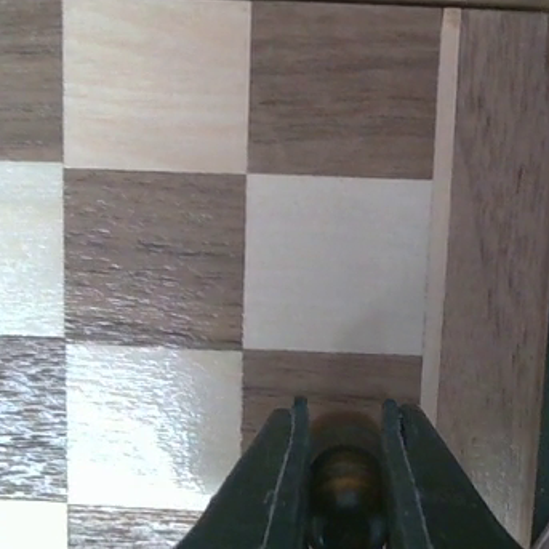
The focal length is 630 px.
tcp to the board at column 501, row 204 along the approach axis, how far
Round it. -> Around 1 inch forward.
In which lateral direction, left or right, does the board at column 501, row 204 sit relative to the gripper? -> Right.
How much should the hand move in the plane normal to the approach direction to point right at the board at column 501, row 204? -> Move the gripper 26 mm to the right and 29 mm up.
